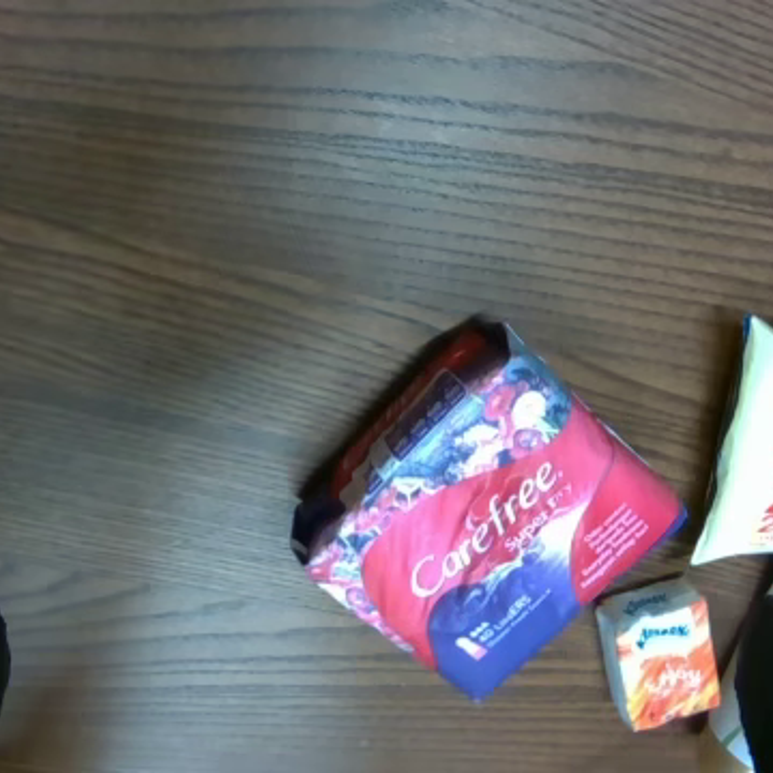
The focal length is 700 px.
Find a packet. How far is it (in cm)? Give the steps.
Position in the image: (488, 505)
Edges: (370, 624), (585, 408)
Size in pixels = √((585 - 370)² + (624 - 408)²) = 305 px
True size ≈ 12.7 cm
Depth = focal length · true size / size in pixels = 700 · 12.7 / 305 = 29.1 cm
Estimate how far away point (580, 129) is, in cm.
29.1
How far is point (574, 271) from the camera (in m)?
0.311
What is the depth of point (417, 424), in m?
0.272
